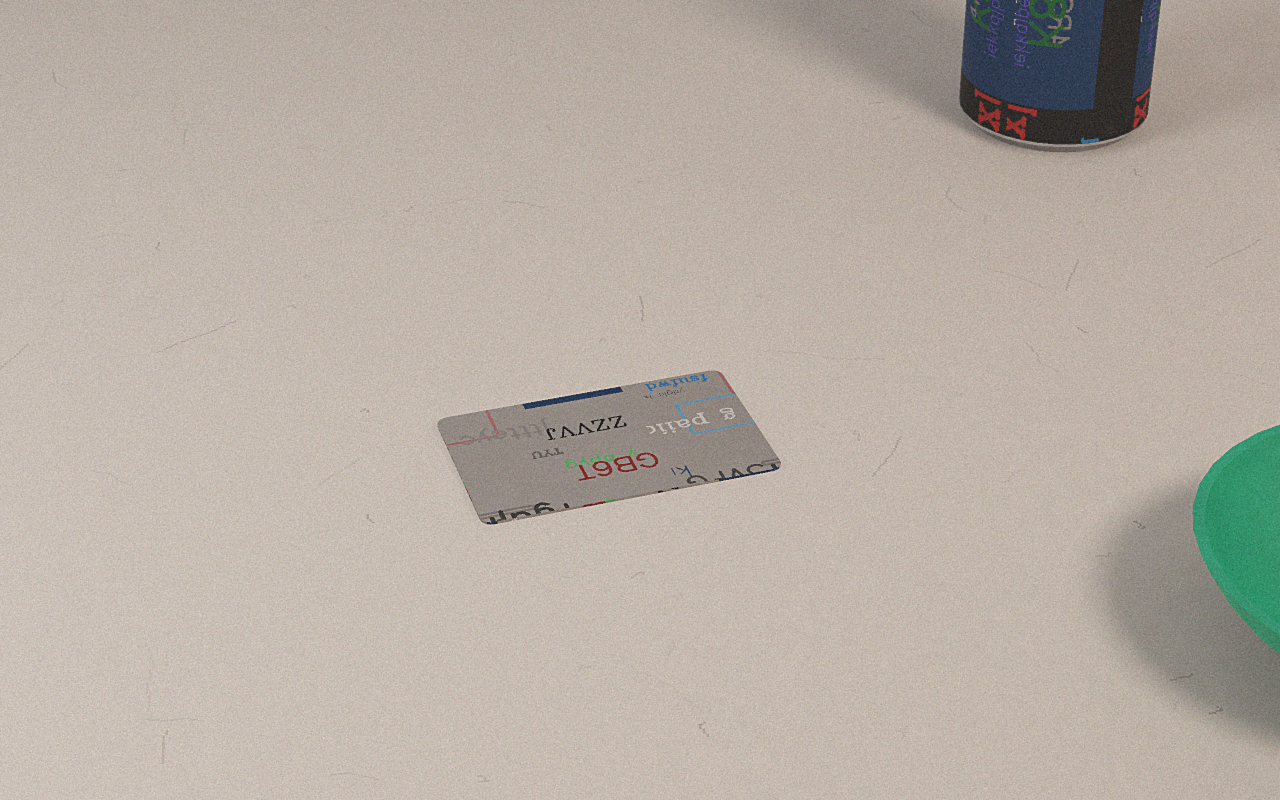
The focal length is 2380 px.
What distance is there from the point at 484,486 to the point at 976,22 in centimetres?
27.2

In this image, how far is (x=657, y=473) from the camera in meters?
0.654

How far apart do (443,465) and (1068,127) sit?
10.75 inches

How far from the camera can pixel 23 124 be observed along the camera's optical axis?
843mm

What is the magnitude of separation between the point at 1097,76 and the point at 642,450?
0.783 ft

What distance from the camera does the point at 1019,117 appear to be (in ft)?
2.663

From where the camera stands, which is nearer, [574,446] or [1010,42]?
[574,446]

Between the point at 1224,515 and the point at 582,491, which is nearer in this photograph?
the point at 1224,515

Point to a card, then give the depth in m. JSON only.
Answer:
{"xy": [605, 446], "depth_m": 0.666}

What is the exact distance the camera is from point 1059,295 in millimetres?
736

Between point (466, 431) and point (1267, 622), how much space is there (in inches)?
9.20

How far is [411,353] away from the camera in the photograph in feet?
2.330

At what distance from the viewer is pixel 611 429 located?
2.208 feet

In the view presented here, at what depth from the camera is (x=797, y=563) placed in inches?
24.42

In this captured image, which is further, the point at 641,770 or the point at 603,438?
the point at 603,438

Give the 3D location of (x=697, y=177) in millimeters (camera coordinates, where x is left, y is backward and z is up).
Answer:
(-19, -805, 75)

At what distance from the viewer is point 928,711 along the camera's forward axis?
0.570 metres

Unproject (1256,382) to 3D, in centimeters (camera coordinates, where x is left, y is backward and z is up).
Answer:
(-18.0, -69.3, 0.5)
